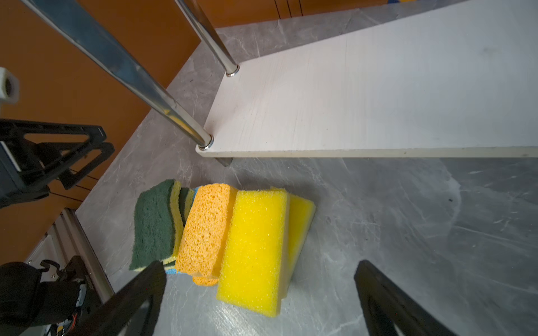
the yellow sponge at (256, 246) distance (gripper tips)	5 in.
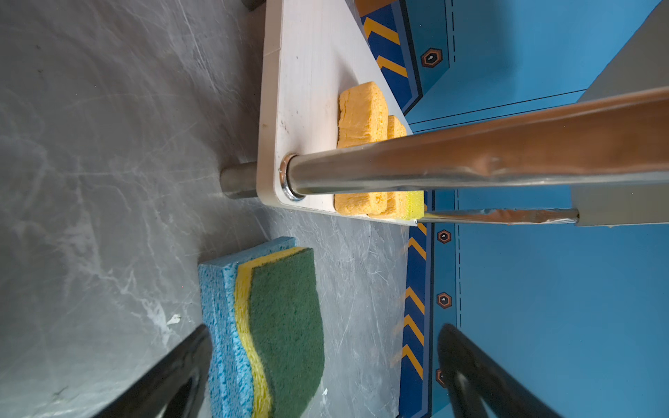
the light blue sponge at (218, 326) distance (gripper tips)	4 in.
